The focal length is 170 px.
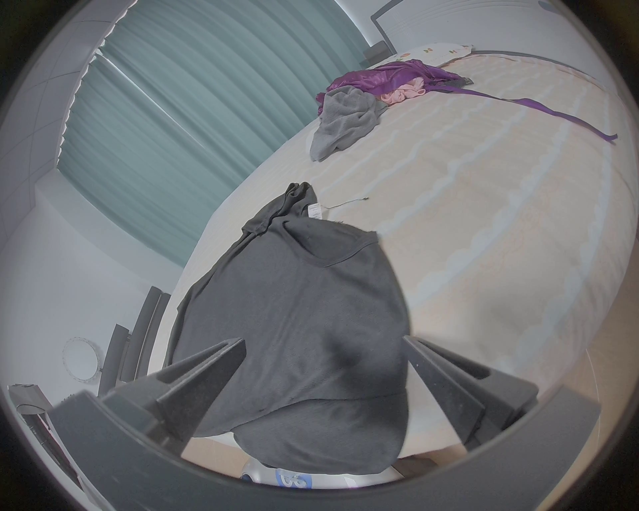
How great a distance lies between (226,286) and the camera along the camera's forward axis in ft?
1.055

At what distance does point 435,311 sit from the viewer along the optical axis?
10.3 centimetres

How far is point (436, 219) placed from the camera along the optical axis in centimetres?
13.7

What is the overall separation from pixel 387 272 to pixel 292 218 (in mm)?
192

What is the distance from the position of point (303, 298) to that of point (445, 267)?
0.451 ft

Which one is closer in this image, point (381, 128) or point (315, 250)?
point (315, 250)

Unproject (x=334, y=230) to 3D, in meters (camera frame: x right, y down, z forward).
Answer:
(0.018, -0.031, 0.205)

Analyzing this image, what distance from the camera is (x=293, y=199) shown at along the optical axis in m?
0.306

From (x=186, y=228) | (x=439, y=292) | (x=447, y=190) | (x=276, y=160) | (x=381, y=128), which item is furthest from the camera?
(x=186, y=228)

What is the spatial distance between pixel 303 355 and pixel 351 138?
40.0 centimetres

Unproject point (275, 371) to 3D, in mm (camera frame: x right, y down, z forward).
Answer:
(-43, 113, 147)

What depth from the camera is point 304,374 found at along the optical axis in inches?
5.05

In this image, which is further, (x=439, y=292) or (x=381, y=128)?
(x=381, y=128)

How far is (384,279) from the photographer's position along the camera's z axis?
0.454 ft

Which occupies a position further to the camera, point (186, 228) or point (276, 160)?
point (186, 228)

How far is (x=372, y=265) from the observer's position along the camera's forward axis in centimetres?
15.2

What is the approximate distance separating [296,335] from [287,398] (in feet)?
0.194

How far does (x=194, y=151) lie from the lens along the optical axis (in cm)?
119.9

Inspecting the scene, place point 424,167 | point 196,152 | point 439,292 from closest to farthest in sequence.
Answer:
point 439,292 → point 424,167 → point 196,152

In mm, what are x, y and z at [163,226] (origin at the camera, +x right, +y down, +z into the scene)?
(-1876, -353, 1620)

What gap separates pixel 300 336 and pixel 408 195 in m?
0.185

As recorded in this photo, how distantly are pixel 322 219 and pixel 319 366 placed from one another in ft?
0.564

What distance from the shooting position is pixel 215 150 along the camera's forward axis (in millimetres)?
1249
